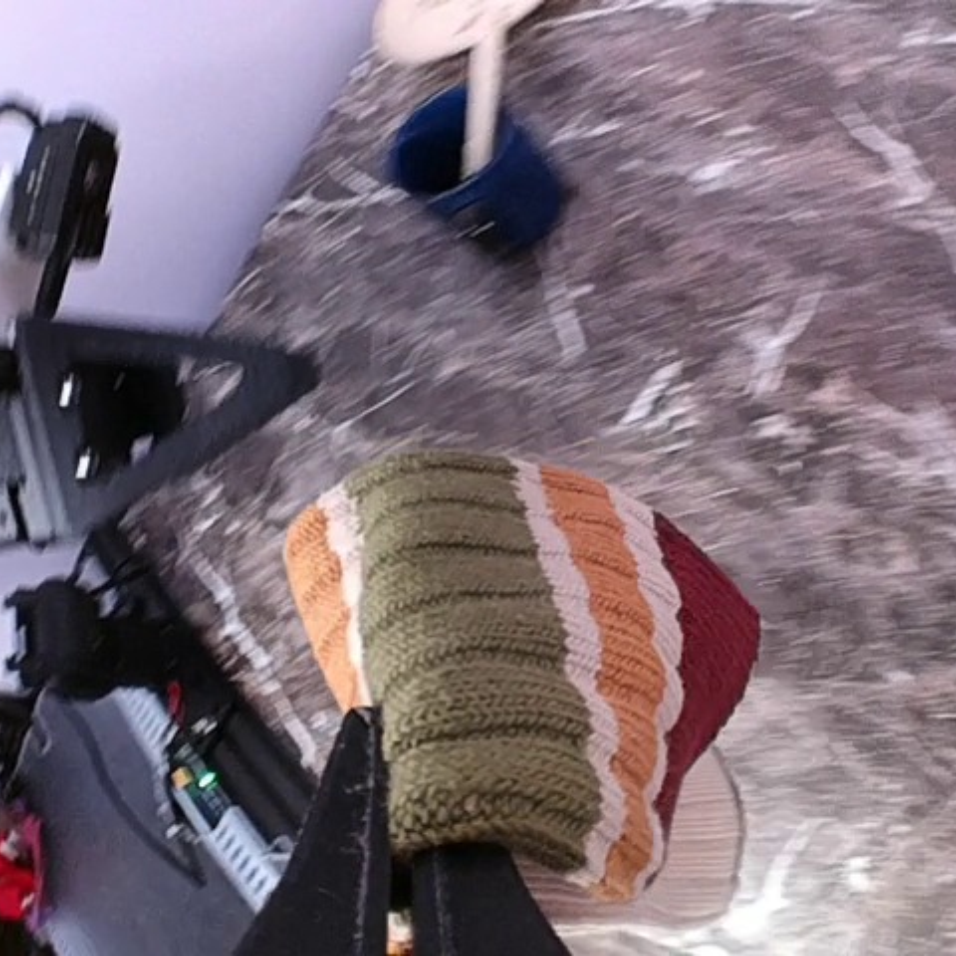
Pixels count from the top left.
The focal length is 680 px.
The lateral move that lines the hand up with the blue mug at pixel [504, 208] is 0.057m to the right.
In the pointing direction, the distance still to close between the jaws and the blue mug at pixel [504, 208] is 0.345m.
